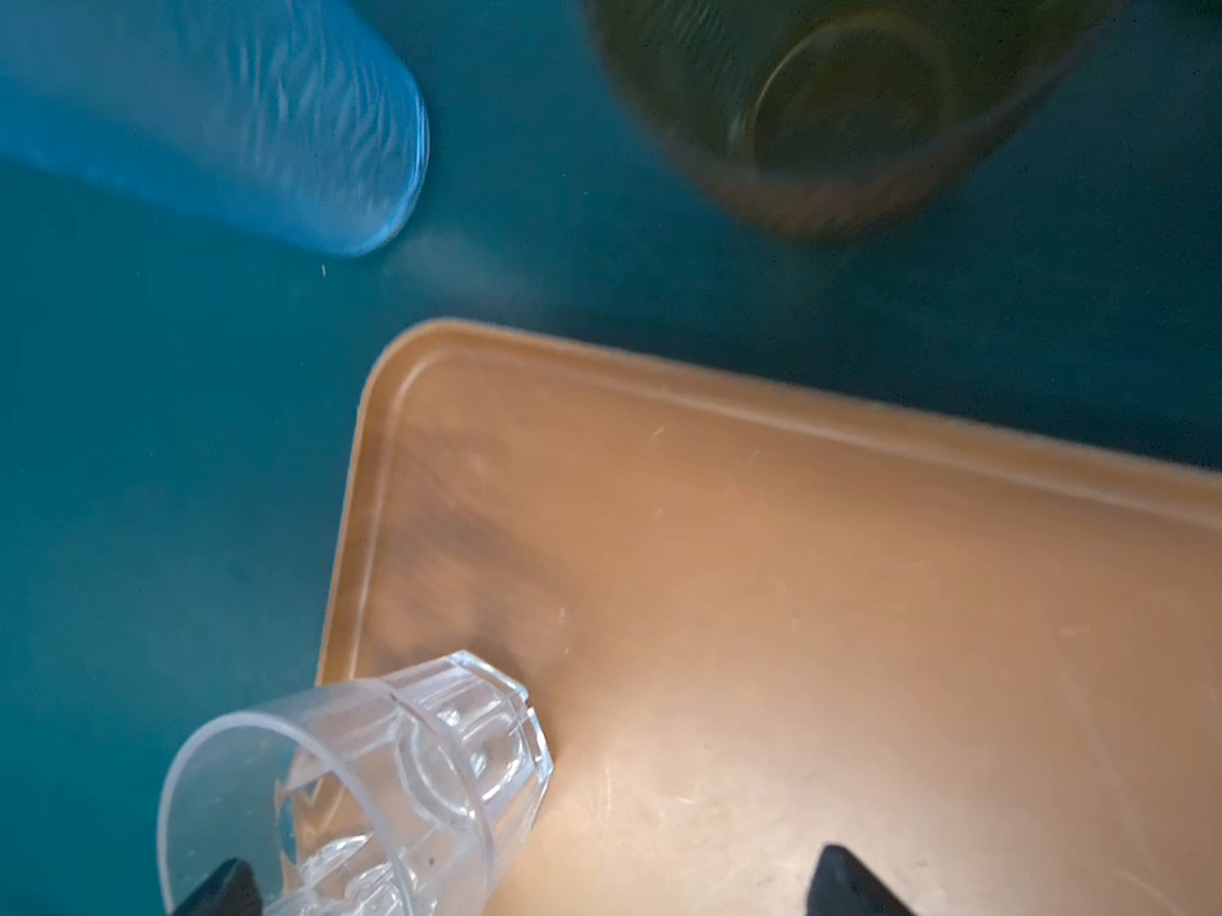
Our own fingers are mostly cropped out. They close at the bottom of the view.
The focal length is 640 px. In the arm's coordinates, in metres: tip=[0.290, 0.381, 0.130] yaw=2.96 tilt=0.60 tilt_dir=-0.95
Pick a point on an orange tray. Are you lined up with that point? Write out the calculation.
Orange tray: at (1035, 667)
Where the gripper would land if it went straight down: (672, 675)
Offset right in the picture ≈ 0.088 m
Offset up in the picture ≈ 0.012 m
Picture right, in the arm's axes = (cos(yaw), sin(yaw)) = (cos(2.96), sin(2.96)) = (-0.984, 0.181)
Picture up, in the arm's axes = (-sin(yaw), cos(yaw)) = (-0.181, -0.984)
Move = offset right * picture right + offset up * picture up = 0.088 * (-0.984, 0.181) + 0.012 * (-0.181, -0.984) = (-0.089, 0.004) m
Target = tip + move = (0.290, 0.381) + (-0.089, 0.004) = (0.201, 0.385) m
Length of the move = sqrt((-0.089)^2 + 0.004^2) = 0.089 m
Lined up (within 0.02 m)? 0.089 >= 0.02, so no
